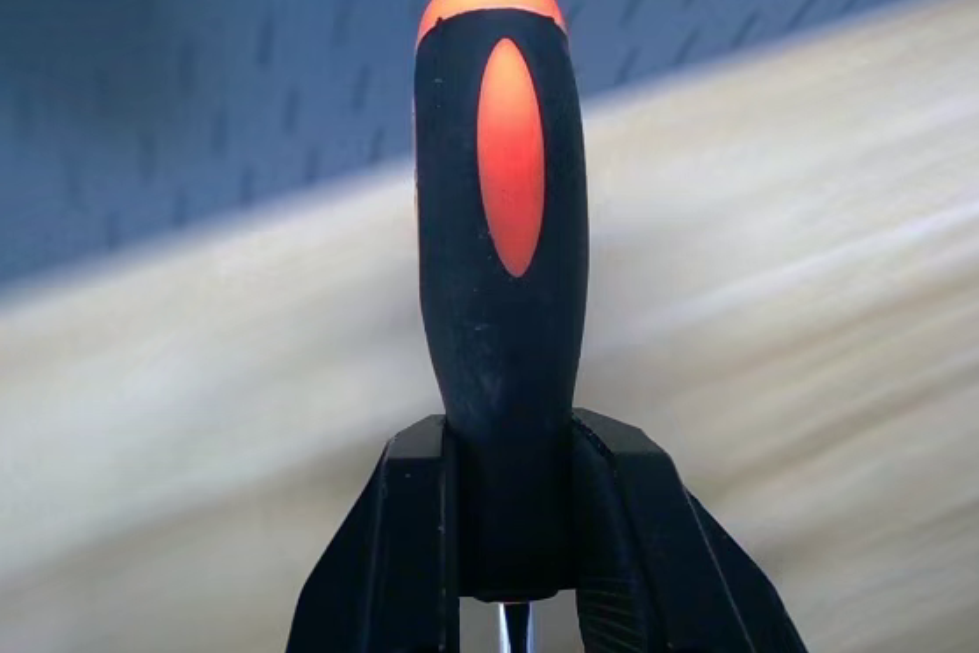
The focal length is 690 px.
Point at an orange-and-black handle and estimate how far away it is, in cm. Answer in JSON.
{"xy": [499, 118], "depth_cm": 8.6}
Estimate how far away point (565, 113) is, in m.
0.089
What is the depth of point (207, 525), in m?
0.197
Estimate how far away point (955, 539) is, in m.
0.171
